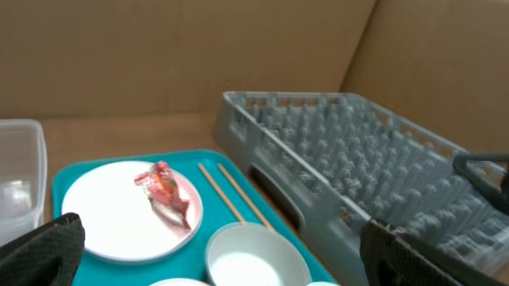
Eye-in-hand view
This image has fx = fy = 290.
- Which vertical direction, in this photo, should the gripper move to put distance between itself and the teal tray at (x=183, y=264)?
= up
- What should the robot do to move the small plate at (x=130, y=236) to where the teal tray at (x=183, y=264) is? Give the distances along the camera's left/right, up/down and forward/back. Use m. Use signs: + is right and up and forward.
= +0.070, -0.030, -0.011
